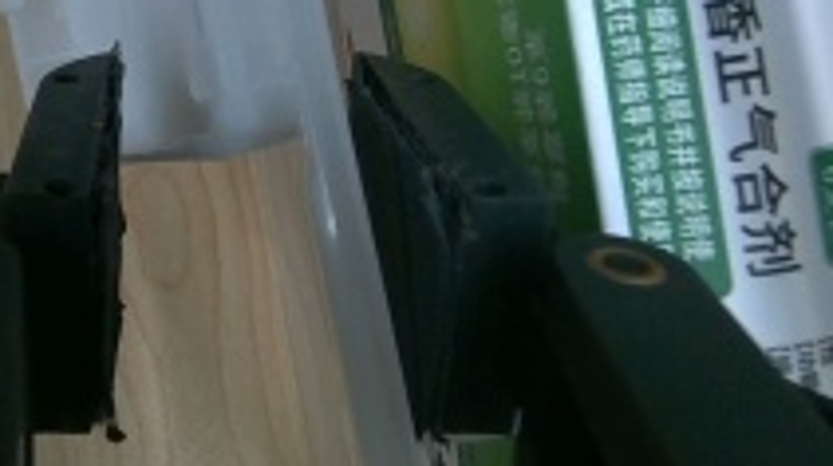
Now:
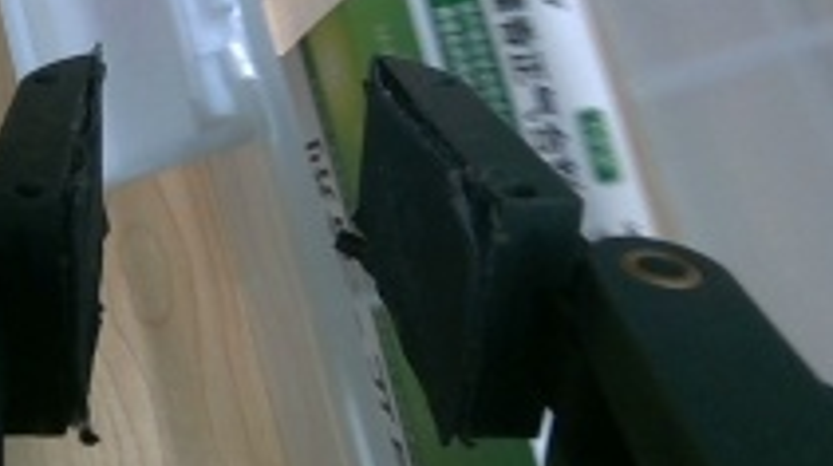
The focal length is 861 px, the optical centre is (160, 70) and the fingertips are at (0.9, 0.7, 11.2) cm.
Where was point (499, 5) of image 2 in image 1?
out of view
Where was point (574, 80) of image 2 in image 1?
[813, 89]
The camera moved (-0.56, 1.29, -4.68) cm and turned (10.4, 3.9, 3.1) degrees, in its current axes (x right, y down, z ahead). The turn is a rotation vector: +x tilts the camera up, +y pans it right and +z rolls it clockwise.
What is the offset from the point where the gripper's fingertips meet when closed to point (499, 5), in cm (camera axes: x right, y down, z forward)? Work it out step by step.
Same point in image 1: out of view, so can't triangulate
Depth by eye ≈ 13.5 cm
Right of the camera = (x - centre x) · depth / focal length = (499 - 160) · 13.5 / 861 = 5.3 cm
Down from the camera = (y - centre y) · depth / focal length = (5 - 70) · 13.5 / 861 = -1.0 cm
Offset = (right, down, depth) - fingertips = (5.3, -1.0, 13.5) - (0.9, 0.7, 11.2) = (4.4, -1.7, 2.3) cm
Is that point where the fingertips would close? no
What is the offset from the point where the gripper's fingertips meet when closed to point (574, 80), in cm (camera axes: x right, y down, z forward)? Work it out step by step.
Same point in image 1: (813, 89)
Lens distortion: small
Corrected for the turn = (813, 89) rotated by (-10.4, -3.9, -3.1) degrees = (739, 210)
Shift in x = 739 - 574 = 165 px
Pixels from centre = 739 - 160 = 579 px
Depth = (focal length · move right - pixels from centre · move ahead) / shift = (861 · (-0.56) - 579 · (-4.68)) / 165 = (-482.16 - (-2709.72)) / 165 = 2227.56 / 165 = 13.5 cm
Right of the camera = (x - centre x) · depth / focal length = (574 - 160) · 13.5 / 861 = 6.5 cm
Down from the camera = (y - centre y) · depth / focal length = (80 - 70) · 13.5 / 861 = 0.2 cm
Offset = (right, down, depth) - fingertips = (6.5, 0.2, 13.5) - (0.9, 0.7, 11.2) = (5.6, -0.5, 2.3) cm
Is that point where the fingertips would close? no
